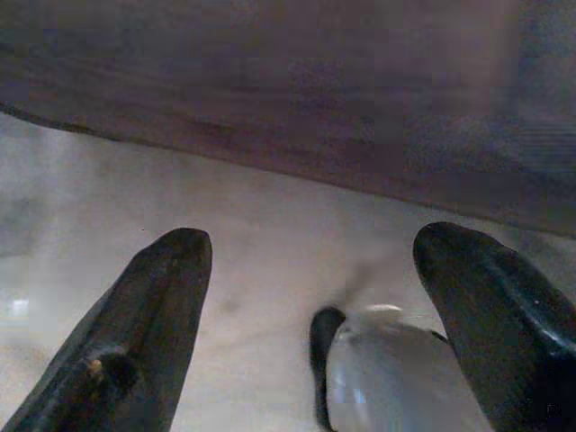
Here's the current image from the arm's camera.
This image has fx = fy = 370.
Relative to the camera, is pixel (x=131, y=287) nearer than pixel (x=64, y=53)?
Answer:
Yes
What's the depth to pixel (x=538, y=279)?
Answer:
Looks like 66 mm.
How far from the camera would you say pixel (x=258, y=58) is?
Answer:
Its depth is about 218 mm.
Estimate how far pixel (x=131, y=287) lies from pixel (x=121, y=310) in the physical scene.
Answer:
Straight line: 5 mm.
